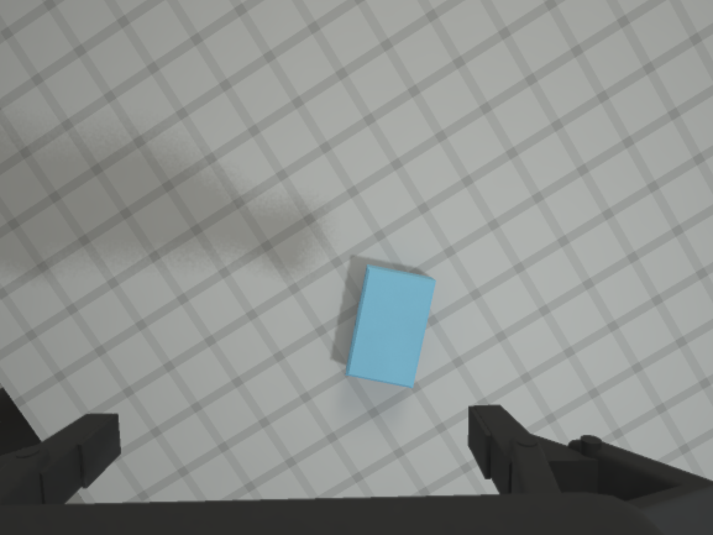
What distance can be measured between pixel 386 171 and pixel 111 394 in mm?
204

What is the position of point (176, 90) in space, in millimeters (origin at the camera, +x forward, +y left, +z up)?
(260, 99, 97)

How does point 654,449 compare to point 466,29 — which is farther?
point 654,449

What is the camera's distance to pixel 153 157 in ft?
0.865

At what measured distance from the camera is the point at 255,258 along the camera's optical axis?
0.269 meters

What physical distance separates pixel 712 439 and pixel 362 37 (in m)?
0.304

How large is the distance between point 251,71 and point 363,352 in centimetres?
16.5

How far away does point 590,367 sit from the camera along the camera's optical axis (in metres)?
0.275

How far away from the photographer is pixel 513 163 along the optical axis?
264 mm

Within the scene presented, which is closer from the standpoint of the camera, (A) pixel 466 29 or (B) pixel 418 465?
(A) pixel 466 29

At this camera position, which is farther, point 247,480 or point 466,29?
point 247,480

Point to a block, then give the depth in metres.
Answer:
(389, 326), 0.253 metres

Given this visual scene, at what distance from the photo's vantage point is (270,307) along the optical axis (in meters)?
0.271

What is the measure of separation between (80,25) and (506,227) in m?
0.258

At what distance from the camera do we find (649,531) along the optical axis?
0.070 m

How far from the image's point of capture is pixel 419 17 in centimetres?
25.7

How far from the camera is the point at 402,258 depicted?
26.9cm

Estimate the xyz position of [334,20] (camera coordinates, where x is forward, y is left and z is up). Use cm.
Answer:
(25.7, 1.2, 13.3)
